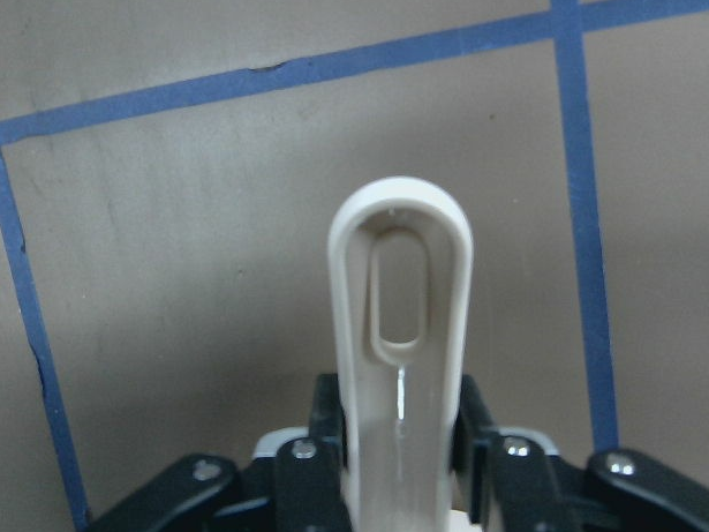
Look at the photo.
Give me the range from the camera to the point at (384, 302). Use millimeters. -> 217 mm.
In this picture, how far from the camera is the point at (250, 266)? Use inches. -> 8.8 in.
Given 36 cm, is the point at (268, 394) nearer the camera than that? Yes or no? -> Yes.
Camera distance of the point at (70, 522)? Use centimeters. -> 25.8 cm.
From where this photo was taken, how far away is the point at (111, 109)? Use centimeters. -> 22.4 cm.
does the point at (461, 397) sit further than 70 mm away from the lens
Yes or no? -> Yes.
